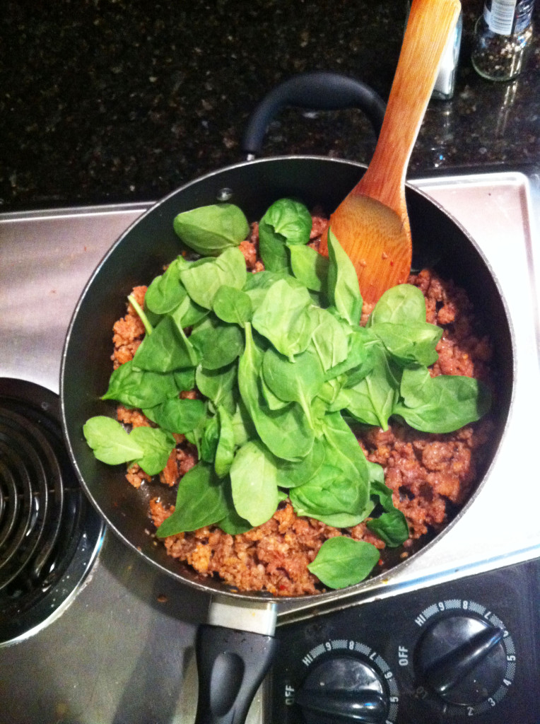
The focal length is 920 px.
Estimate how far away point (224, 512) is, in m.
0.587
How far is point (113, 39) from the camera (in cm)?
75.2
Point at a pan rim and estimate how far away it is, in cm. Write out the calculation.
Pixel: (305, 597)
Edge pixels: (266, 158), (309, 604)
Apparent size = √((309 - 266)² + (604 - 158)²) = 448 px
Real size ≈ 27.5 cm
Distance from the camera = focal length × real size / apparent size = 920 × 27.5 / 448 = 56.5 cm
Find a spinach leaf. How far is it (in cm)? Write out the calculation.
Pixel: (267, 421)
Edge pixels: (245, 325), (297, 459)
Apparent size = √((297 - 245)² + (459 - 325)²) = 144 px
Real size ≈ 9.1 cm
Distance from the camera = focal length × real size / apparent size = 920 × 9.1 / 144 = 58.1 cm
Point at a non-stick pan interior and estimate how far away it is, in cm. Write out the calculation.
Pixel: (166, 244)
Edge pixels: (64, 411), (433, 204)
Apparent size = √((433 - 64)² + (411 - 204)²) = 423 px
Real size ≈ 29.0 cm
Distance from the camera = focal length × real size / apparent size = 920 × 29.0 / 423 = 63.1 cm
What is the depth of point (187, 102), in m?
0.732
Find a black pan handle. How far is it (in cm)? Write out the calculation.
Pixel: (313, 100)
Edge pixels: (249, 119), (372, 90)
Apparent size = √((372 - 249)² + (119 - 90)²) = 126 px
Real size ≈ 8.6 cm
Distance from the camera = focal length × real size / apparent size = 920 × 8.6 / 126 = 62.8 cm
